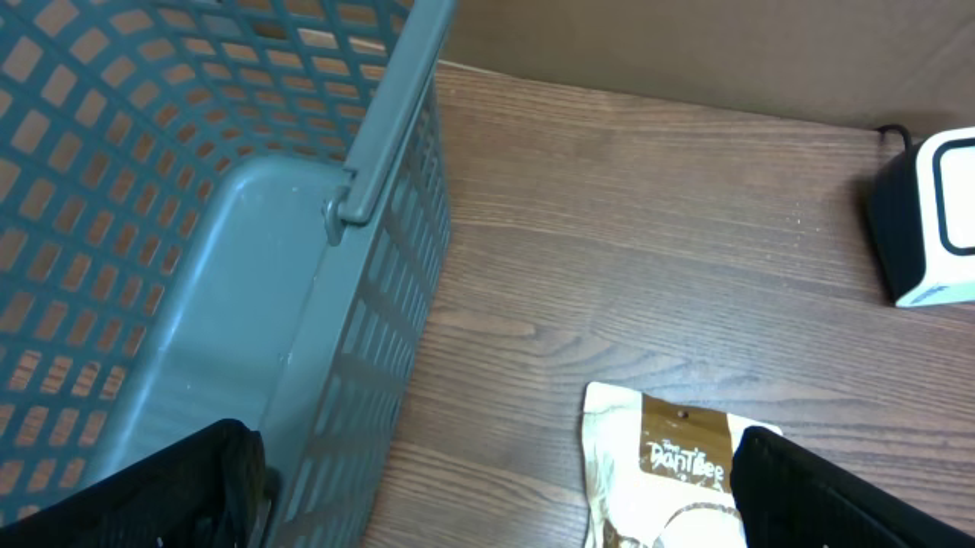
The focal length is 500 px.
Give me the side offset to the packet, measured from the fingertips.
0.126 m right
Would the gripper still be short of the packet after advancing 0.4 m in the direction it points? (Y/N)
N
